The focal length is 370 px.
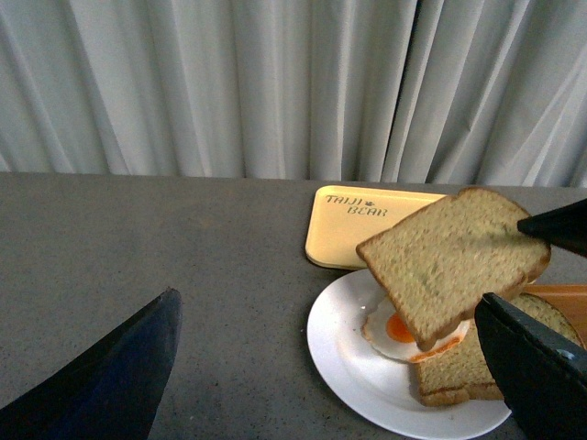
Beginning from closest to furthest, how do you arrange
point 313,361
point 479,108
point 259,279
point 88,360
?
point 88,360 → point 313,361 → point 259,279 → point 479,108

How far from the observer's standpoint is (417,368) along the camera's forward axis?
1.120 feet

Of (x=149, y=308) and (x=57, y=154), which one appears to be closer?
(x=149, y=308)

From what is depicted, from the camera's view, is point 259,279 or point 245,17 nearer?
point 259,279

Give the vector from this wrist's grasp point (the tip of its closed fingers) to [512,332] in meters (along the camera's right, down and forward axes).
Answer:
(0.042, 0.003, -0.018)

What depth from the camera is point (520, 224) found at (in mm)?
297

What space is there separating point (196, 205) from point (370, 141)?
0.34 meters

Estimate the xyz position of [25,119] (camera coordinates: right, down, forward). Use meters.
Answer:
(-0.499, -0.197, 0.675)

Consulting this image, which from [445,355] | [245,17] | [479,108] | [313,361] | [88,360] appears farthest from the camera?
[479,108]

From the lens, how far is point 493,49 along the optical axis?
0.57 meters

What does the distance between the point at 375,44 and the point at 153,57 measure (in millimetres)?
368

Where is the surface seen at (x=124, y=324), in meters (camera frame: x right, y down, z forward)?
(-0.039, 0.023, 0.083)

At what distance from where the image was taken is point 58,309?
0.43 meters

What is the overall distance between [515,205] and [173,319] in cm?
31.5

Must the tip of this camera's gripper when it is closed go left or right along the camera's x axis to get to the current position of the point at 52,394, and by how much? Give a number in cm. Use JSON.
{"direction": "left", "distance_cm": 5.1}

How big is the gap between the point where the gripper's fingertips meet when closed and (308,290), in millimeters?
359

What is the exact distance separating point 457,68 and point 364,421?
0.53 meters

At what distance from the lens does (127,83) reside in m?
0.63

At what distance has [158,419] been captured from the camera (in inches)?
12.29

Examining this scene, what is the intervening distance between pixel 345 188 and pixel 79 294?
1.496ft

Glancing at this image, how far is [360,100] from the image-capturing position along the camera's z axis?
65.6 cm

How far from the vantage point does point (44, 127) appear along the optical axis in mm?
667

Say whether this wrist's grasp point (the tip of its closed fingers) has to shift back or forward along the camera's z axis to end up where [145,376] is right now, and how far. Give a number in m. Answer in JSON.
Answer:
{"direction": "back", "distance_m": 0.020}

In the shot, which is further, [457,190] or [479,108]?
[457,190]

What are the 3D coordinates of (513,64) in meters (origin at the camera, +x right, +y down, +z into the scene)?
(0.364, -0.266, 0.600)

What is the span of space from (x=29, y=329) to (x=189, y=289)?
17.5 cm

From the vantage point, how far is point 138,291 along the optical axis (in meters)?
0.45
